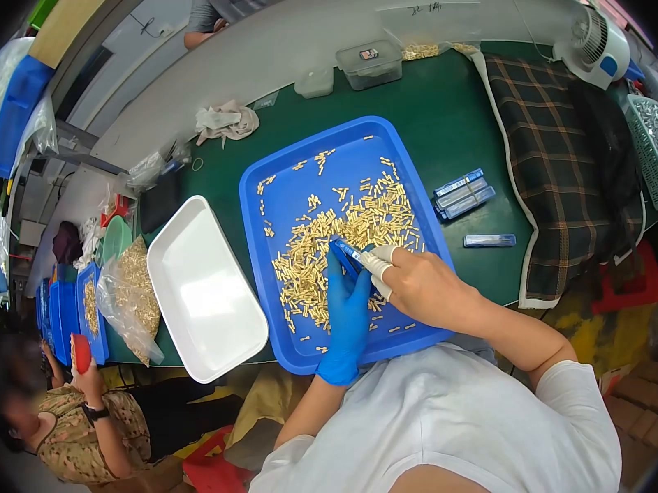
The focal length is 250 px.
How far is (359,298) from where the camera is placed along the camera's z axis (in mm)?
302

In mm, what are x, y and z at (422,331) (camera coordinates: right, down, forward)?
(142, 127, 350)

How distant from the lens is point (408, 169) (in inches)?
14.60

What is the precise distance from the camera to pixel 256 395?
2.466ft

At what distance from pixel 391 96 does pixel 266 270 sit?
1.380ft

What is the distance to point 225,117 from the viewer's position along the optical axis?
0.49m

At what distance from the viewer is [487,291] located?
0.34m

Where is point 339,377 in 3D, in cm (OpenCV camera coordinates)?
(1.4, 16.8, 29.4)

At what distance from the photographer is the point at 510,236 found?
1.077ft

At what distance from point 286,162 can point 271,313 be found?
0.28 m

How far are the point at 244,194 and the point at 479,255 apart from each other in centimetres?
42.2

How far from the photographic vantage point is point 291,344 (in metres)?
0.40

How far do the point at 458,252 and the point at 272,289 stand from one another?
0.31 meters

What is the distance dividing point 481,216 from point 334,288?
10.47 inches

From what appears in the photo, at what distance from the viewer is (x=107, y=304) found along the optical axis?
1.391 ft

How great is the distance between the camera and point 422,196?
0.36 metres

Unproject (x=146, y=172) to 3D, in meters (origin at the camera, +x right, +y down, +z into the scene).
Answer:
(-0.469, -0.196, 0.506)

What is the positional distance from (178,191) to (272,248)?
0.31m
